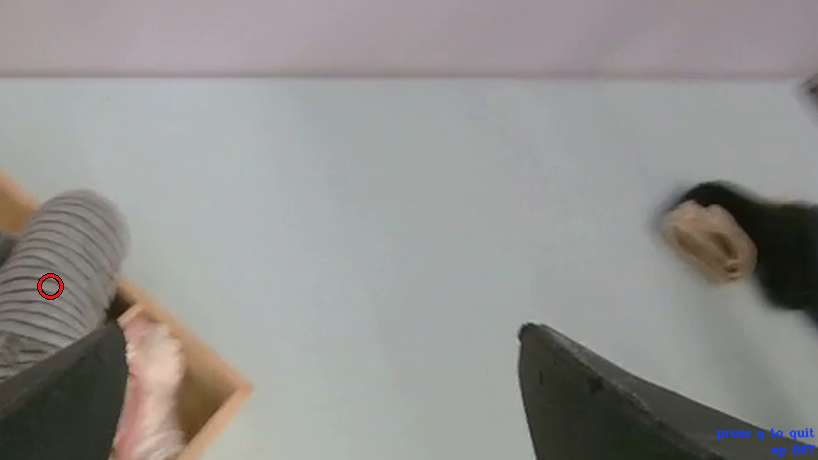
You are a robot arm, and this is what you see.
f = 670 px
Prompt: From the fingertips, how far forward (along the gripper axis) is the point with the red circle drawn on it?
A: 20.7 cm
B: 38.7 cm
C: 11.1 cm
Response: C

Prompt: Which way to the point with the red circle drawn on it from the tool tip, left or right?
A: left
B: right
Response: A

